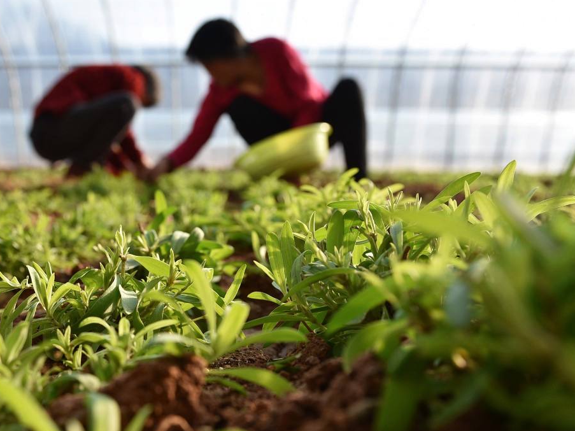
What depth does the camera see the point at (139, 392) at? 1177 millimetres
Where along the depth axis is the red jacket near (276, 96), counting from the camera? 3814 millimetres
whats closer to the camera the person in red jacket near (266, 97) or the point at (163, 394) the point at (163, 394)
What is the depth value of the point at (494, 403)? 1060 millimetres
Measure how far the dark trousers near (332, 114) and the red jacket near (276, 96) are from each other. 382 millimetres
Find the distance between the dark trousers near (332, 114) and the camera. 3565 millimetres
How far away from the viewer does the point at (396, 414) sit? 1091 millimetres
